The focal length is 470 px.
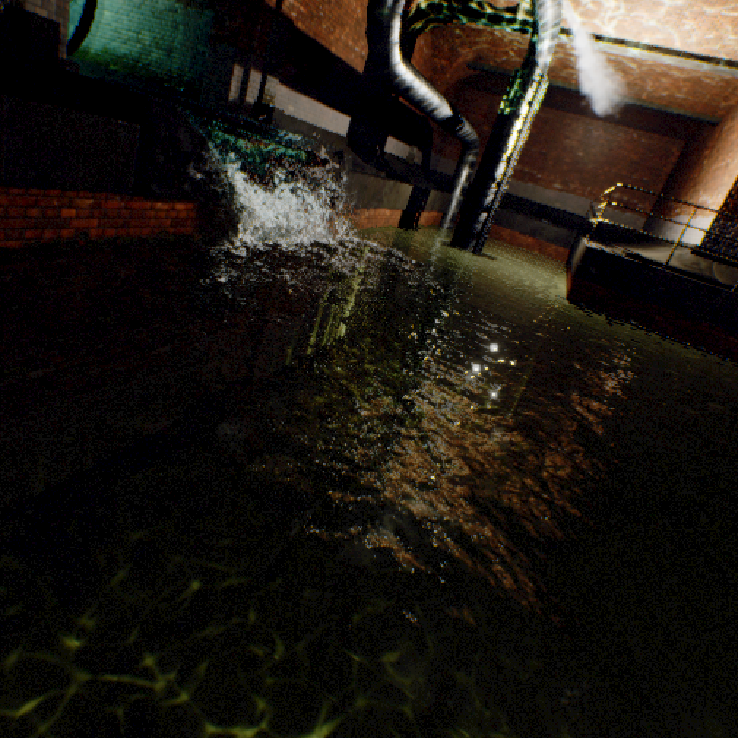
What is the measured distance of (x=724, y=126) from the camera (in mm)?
13226

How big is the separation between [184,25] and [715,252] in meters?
12.6

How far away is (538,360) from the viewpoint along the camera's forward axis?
10.9 meters

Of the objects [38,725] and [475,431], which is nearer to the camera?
[38,725]

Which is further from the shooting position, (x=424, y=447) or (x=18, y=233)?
(x=424, y=447)

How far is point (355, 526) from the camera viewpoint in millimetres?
8101

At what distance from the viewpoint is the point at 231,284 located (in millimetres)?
7405

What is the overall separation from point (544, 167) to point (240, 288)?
17.7 meters

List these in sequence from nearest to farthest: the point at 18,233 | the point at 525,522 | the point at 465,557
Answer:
the point at 18,233
the point at 465,557
the point at 525,522

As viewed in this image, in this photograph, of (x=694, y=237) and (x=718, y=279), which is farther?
(x=694, y=237)

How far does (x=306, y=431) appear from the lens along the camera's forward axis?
30.9 ft

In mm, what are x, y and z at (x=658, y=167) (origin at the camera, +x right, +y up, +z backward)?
(11762, 8243, -18805)

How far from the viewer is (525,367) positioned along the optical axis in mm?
14138

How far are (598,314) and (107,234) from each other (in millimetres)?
8969

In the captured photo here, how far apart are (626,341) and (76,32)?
45.4 ft

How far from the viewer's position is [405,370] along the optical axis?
46.1 feet

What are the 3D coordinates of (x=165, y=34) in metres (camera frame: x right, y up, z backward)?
(-4.28, 7.05, -9.15)

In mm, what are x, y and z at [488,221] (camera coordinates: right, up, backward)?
(3191, 3963, -12306)

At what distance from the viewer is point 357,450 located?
9719mm

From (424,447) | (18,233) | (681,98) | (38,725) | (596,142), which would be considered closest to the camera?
(18,233)

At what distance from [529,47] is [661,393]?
341 inches

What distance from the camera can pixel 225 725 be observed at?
16.6 feet

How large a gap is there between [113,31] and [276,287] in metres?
7.31
